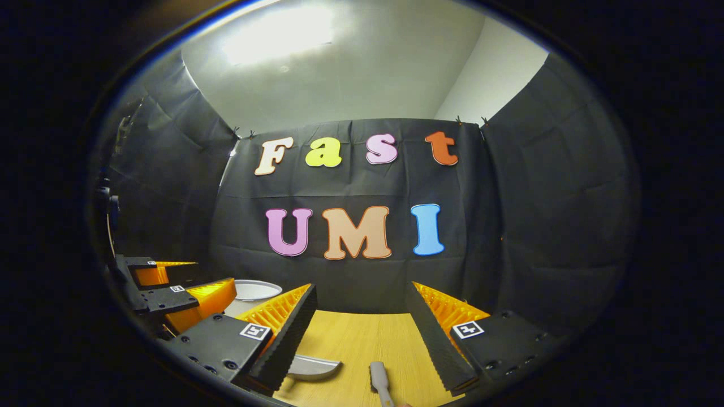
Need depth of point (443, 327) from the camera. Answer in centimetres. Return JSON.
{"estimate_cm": 7.7}
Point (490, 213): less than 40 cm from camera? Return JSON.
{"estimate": false}
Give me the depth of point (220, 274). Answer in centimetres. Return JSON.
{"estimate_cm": 76.0}
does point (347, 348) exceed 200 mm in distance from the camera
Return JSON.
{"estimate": true}
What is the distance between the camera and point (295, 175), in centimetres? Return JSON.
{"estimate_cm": 82.0}
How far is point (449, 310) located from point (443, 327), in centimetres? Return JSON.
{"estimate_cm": 1.6}
